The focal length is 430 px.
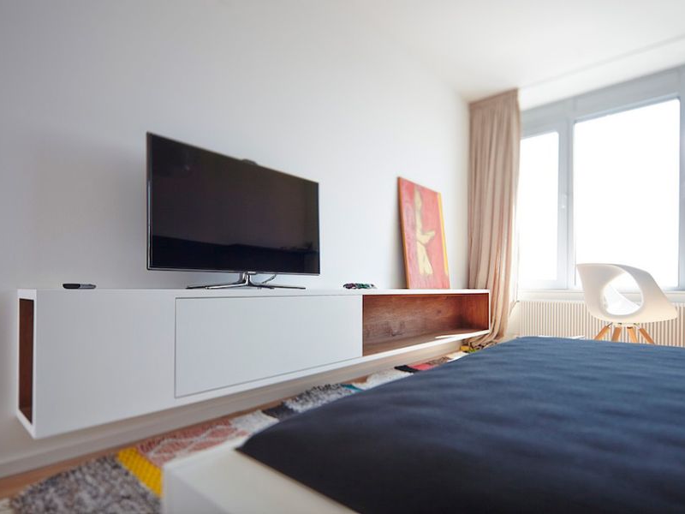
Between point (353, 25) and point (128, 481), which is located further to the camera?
point (353, 25)

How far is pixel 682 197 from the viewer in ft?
11.2

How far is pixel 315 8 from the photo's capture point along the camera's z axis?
2.76 metres

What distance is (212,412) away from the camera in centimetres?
203

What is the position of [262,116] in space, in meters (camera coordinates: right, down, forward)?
(-0.44, -0.78, 2.41)

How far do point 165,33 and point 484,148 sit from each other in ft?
10.5

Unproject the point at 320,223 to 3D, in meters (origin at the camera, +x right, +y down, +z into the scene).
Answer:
(-0.13, -0.21, 2.68)

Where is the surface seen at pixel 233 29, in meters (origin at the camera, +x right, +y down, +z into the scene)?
(-0.57, -1.19, 2.28)

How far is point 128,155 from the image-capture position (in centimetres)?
186

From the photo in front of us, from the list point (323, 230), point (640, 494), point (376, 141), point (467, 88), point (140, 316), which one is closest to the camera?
point (640, 494)

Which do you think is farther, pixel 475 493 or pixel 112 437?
pixel 112 437

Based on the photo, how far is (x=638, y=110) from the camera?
3733 millimetres

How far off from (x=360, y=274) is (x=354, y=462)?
243 cm

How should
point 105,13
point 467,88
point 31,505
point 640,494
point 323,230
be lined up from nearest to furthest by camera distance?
point 640,494 → point 31,505 → point 105,13 → point 323,230 → point 467,88

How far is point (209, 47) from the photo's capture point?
2165 millimetres

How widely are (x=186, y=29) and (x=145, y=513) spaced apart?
200 centimetres

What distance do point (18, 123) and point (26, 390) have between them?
0.94 metres

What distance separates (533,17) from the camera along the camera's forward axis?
9.86 ft

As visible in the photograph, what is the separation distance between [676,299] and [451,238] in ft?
6.06

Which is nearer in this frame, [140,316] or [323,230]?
[140,316]

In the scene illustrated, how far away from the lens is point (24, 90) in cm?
160

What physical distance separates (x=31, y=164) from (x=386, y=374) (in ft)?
7.36

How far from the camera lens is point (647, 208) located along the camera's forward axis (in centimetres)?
362
